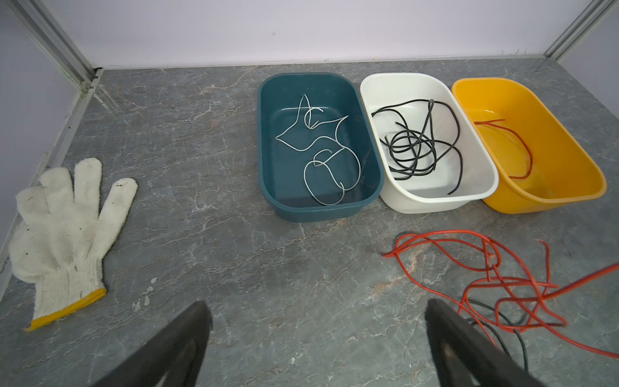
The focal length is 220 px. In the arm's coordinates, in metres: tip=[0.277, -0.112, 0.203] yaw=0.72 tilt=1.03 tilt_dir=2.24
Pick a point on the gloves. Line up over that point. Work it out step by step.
Gloves: pixel (63, 227)
Going straight down, the gripper lands at: (297, 329)
Error right in the picture ≈ -0.310 m
Error up in the picture ≈ 0.108 m
Picture right, in the arm's axes = (cos(yaw), sin(yaw)) = (cos(0.72), sin(0.72)) = (0.752, 0.659)
Picture up, in the arm's axes = (-sin(yaw), cos(yaw)) = (-0.659, 0.752)
Move = error right * picture right + error up * picture up = -0.310 * (0.752, 0.659) + 0.108 * (-0.659, 0.752) = (-0.304, -0.123) m
Target = tip + move = (0.277, -0.112) + (-0.304, -0.123) = (-0.027, -0.235) m
Length of the move = sqrt((-0.304)^2 + (-0.123)^2) = 0.328 m
Lined up before moving (within 0.02 m)? 0.328 >= 0.02, so no
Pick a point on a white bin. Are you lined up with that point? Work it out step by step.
White bin: pixel (425, 204)
Going straight down, the gripper lands at: (297, 329)
Error right in the picture ≈ 0.158 m
Error up in the picture ≈ 0.129 m
Picture right, in the arm's axes = (cos(yaw), sin(yaw)) = (cos(0.72), sin(0.72)) = (0.752, 0.659)
Picture up, in the arm's axes = (-sin(yaw), cos(yaw)) = (-0.659, 0.752)
Move = error right * picture right + error up * picture up = 0.158 * (0.752, 0.659) + 0.129 * (-0.659, 0.752) = (0.034, 0.201) m
Target = tip + move = (0.277, -0.112) + (0.034, 0.201) = (0.311, 0.089) m
Length of the move = sqrt(0.034^2 + 0.201^2) = 0.204 m
Lined up (within 0.02 m)? 0.204 >= 0.02, so no
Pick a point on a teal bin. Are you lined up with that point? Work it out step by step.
Teal bin: pixel (321, 214)
Going straight down, the gripper lands at: (297, 329)
Error right in the picture ≈ 0.025 m
Error up in the picture ≈ 0.116 m
Picture right, in the arm's axes = (cos(yaw), sin(yaw)) = (cos(0.72), sin(0.72)) = (0.752, 0.659)
Picture up, in the arm's axes = (-sin(yaw), cos(yaw)) = (-0.659, 0.752)
Move = error right * picture right + error up * picture up = 0.025 * (0.752, 0.659) + 0.116 * (-0.659, 0.752) = (-0.058, 0.104) m
Target = tip + move = (0.277, -0.112) + (-0.058, 0.104) = (0.219, -0.008) m
Length of the move = sqrt((-0.058)^2 + 0.104^2) = 0.119 m
Lined up (within 0.02 m)? 0.119 >= 0.02, so no
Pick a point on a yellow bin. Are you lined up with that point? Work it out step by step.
Yellow bin: pixel (535, 201)
Going straight down, the gripper lands at: (297, 329)
Error right in the picture ≈ 0.310 m
Error up in the picture ≈ 0.135 m
Picture right, in the arm's axes = (cos(yaw), sin(yaw)) = (cos(0.72), sin(0.72)) = (0.752, 0.659)
Picture up, in the arm's axes = (-sin(yaw), cos(yaw)) = (-0.659, 0.752)
Move = error right * picture right + error up * picture up = 0.310 * (0.752, 0.659) + 0.135 * (-0.659, 0.752) = (0.144, 0.306) m
Target = tip + move = (0.277, -0.112) + (0.144, 0.306) = (0.421, 0.194) m
Length of the move = sqrt(0.144^2 + 0.306^2) = 0.338 m
Lined up (within 0.02 m)? 0.338 >= 0.02, so no
